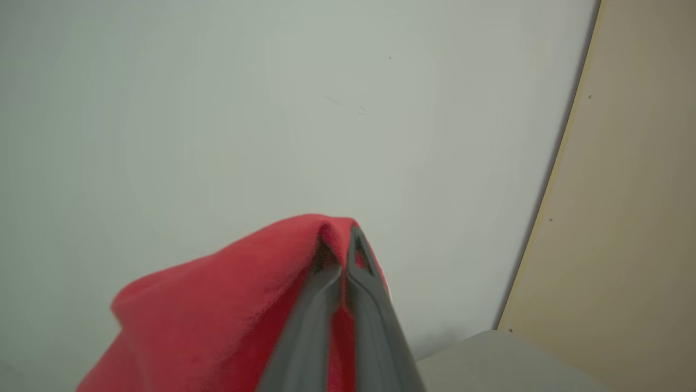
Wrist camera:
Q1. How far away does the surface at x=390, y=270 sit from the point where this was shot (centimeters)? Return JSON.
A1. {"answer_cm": 53.2}

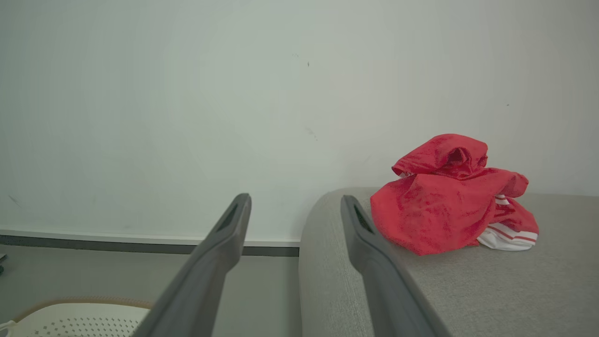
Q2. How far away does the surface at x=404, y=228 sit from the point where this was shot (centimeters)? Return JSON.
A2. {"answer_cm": 31.3}

